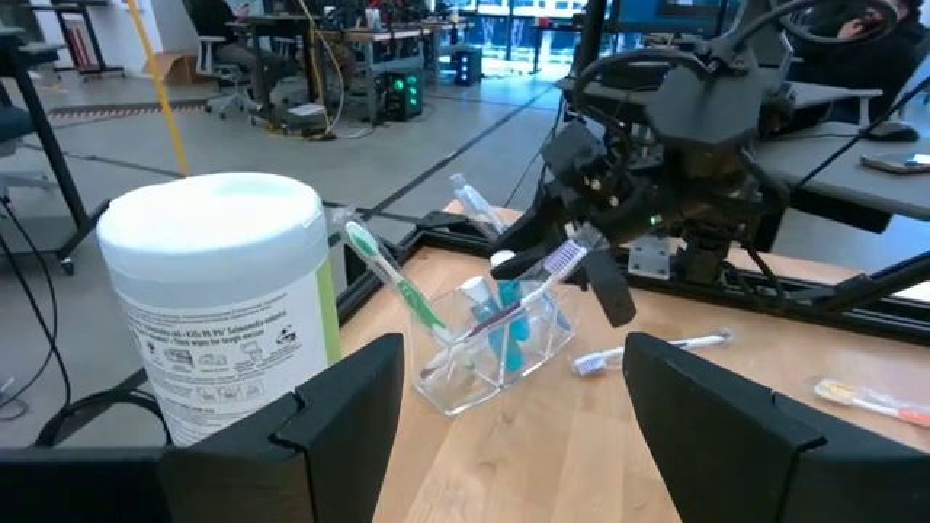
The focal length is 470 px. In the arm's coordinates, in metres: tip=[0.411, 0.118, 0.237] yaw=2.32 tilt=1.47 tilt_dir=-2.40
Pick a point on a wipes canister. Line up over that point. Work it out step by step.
Wipes canister: at (220, 311)
Spot straight below the gripper: below the image
Gap right in the image ≈ -0.123 m
Gap up in the image ≈ 0.092 m
Image right, in the arm's axes = (cos(yaw), sin(yaw)) = (cos(2.32), sin(2.32)) = (-0.681, 0.732)
Image up, in the arm's axes = (-sin(yaw), cos(yaw)) = (-0.732, -0.681)
Move = gap right * image right + gap up * image up = -0.123 * (-0.681, 0.732) + 0.092 * (-0.732, -0.681) = (0.016, -0.153) m
Goal = tip + move = (0.411, 0.118) + (0.016, -0.153) = (0.427, -0.035) m
Length of the move = sqrt(0.016^2 + (-0.153)^2) = 0.154 m
Lined up before moving (within 0.02 m)? 0.154 >= 0.02, so no
